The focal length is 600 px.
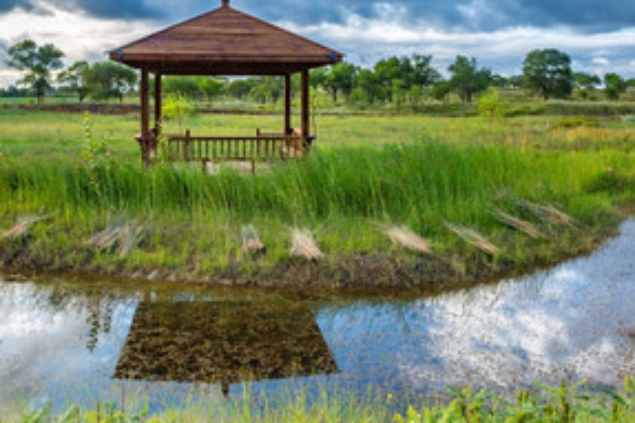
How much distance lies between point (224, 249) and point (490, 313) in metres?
3.14

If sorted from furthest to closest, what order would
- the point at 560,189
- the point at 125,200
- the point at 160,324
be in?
the point at 560,189, the point at 125,200, the point at 160,324

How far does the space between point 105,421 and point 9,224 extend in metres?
6.97

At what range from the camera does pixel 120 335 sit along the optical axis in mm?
5330

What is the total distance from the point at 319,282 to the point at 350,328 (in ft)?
4.29

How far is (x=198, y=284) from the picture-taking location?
6820mm

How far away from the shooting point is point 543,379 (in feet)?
15.1

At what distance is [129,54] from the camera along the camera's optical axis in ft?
34.5

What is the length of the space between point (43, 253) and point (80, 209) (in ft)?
3.91

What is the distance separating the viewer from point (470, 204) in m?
8.81

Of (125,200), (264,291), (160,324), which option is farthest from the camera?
(125,200)

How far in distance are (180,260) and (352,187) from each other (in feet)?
9.69

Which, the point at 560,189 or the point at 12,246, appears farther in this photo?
the point at 560,189

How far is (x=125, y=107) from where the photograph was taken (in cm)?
5800

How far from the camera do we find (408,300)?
21.6ft

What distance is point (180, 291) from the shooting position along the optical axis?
21.7 feet

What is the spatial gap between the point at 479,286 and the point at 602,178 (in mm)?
8389

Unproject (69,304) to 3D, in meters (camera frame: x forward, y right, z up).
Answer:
(6.15, -2.59, -0.95)

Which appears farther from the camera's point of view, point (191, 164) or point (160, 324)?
point (191, 164)

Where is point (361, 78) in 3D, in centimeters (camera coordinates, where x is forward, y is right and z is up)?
(7836, 569, 1778)

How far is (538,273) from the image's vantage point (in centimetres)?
770

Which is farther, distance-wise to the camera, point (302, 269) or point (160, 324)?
point (302, 269)

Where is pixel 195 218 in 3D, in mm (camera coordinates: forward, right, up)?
(8226, -1711, -77)
